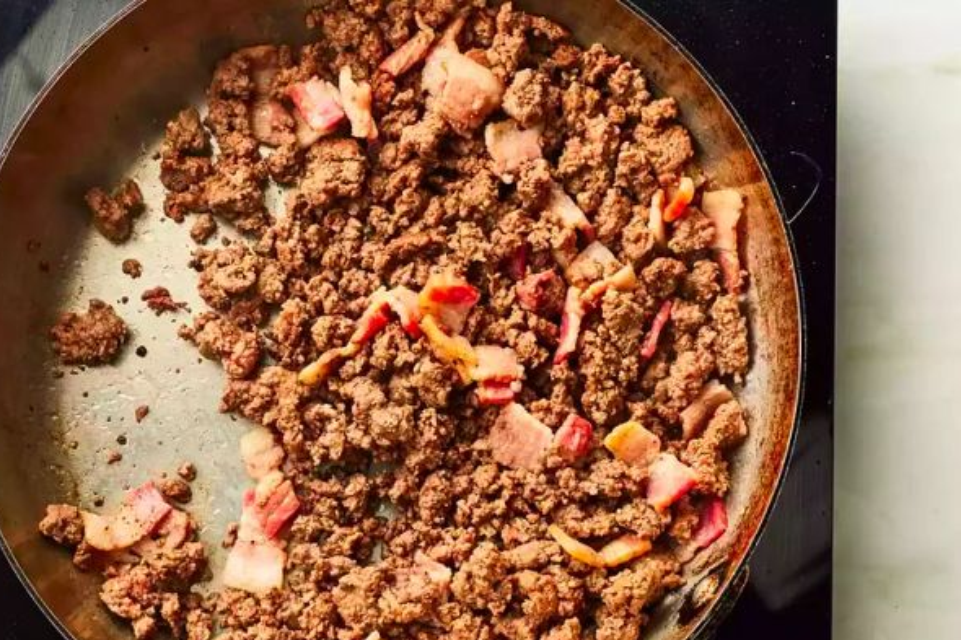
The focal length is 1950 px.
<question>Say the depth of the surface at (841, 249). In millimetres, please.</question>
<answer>Approximately 718 mm.</answer>
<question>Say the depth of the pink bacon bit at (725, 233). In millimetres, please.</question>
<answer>Approximately 692 mm.</answer>
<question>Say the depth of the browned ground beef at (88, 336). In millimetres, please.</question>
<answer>Approximately 702 mm.</answer>
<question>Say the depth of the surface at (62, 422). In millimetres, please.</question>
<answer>Approximately 709 mm.</answer>
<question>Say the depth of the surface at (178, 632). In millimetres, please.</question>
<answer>Approximately 696 mm.</answer>
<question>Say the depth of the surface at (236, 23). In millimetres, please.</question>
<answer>Approximately 710 mm.</answer>
